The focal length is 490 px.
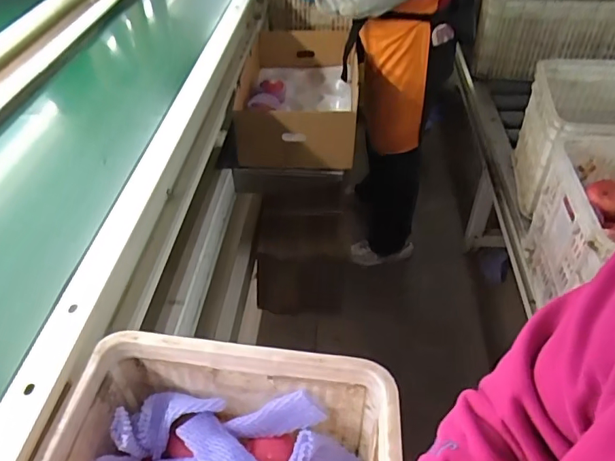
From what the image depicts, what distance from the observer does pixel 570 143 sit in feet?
3.462

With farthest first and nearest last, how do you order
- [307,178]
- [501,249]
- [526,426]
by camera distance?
[501,249], [307,178], [526,426]

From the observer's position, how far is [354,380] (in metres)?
0.563

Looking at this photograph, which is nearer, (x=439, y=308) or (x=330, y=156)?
(x=330, y=156)

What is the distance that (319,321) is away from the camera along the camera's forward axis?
5.500 feet

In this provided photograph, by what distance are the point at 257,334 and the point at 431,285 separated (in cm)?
63.2

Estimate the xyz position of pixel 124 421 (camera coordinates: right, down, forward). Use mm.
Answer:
(-211, 220, 548)

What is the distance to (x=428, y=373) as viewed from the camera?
66.32 inches

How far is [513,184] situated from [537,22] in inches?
20.29

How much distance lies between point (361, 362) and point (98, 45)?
6.679 feet

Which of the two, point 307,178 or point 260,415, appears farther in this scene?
point 307,178

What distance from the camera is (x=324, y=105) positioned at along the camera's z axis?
1.376 metres

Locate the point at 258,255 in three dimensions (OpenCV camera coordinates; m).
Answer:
(-0.154, 0.077, 1.504)

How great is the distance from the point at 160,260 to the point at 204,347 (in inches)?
18.45

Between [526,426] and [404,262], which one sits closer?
[526,426]

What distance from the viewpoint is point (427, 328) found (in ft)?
5.694

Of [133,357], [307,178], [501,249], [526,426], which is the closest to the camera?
[526,426]

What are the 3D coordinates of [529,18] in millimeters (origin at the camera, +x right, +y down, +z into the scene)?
(660, -636, 1542)

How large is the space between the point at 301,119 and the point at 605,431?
39.21 inches

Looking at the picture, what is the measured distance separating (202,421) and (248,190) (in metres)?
0.835

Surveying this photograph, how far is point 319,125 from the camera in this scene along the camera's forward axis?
3.801 ft

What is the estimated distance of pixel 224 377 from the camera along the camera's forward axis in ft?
1.939

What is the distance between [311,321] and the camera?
5.474 feet
